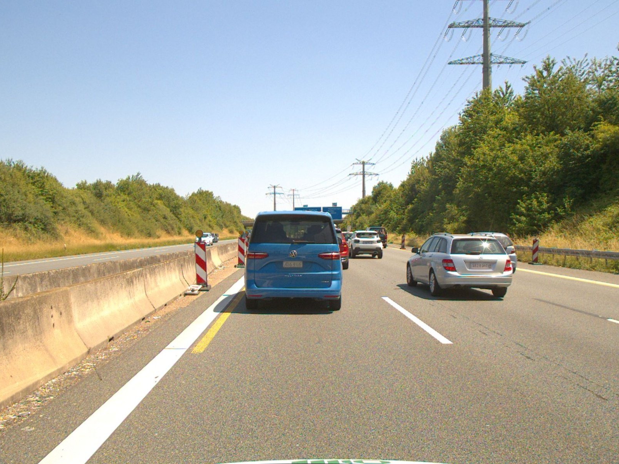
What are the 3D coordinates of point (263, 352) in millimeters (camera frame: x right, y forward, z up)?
(-581, 7841, -1443)

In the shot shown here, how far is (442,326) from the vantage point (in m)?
10.2

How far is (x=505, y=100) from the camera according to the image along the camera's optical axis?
66.9 m

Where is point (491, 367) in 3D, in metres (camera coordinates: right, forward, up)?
(2.07, 7.11, -1.47)

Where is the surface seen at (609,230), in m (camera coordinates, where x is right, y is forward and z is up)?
(15.17, 31.63, 0.08)

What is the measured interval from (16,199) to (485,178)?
42.4 m

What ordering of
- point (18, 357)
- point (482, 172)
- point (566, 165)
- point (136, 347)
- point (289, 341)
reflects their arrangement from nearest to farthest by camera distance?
point (18, 357) → point (136, 347) → point (289, 341) → point (566, 165) → point (482, 172)

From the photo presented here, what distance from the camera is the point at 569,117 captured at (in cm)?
4906

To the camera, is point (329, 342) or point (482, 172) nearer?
point (329, 342)

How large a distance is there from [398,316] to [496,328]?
196 centimetres

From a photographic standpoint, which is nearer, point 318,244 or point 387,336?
point 387,336

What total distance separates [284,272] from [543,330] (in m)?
4.52

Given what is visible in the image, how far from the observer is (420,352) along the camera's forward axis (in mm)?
7955

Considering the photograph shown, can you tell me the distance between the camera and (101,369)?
684cm

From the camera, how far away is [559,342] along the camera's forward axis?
873cm

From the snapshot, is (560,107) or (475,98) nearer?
(560,107)

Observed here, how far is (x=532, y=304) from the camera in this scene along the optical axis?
43.2 ft

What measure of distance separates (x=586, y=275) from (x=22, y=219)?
170ft

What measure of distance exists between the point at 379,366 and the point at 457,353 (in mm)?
1234

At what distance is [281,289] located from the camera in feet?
37.6

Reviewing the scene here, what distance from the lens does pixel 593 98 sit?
46007 millimetres

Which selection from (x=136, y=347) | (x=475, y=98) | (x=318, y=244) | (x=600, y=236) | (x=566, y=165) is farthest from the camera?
(x=475, y=98)

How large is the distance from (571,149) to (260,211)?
35.5 meters
